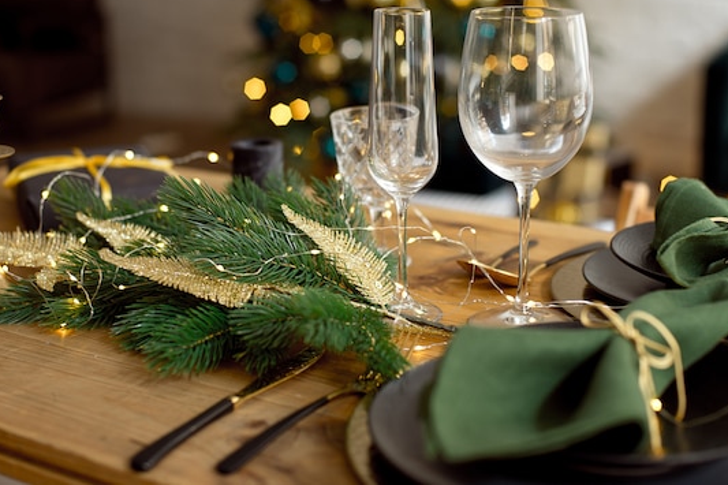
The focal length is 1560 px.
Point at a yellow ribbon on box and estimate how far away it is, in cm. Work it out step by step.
Position in the image: (90, 167)
Edge pixels: (10, 171), (174, 163)
Size in pixels = √((174 - 10)² + (171 - 163)²) = 164 px
True size ≈ 14.9 cm
Distance = focal length · true size / size in pixels = 1560 · 14.9 / 164 = 141.7 cm
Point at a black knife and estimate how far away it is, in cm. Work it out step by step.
Position in the image: (221, 410)
Edge pixels: (131, 466), (317, 351)
Size in pixels = √((317 - 131)² + (466 - 351)²) = 219 px
True size ≈ 13.2 cm
Distance = focal length · true size / size in pixels = 1560 · 13.2 / 219 = 94.0 cm
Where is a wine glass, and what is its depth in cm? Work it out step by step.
Position in the image: (523, 114)
Edge pixels: (518, 324), (526, 7)
Size in pixels = √((526 - 518)² + (324 - 7)²) = 317 px
True size ≈ 20.6 cm
Distance = focal length · true size / size in pixels = 1560 · 20.6 / 317 = 101.4 cm
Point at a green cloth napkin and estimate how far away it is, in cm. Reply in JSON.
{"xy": [563, 379], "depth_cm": 86.5}
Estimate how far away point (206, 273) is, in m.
1.052
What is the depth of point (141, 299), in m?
1.078
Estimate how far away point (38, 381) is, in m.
1.001
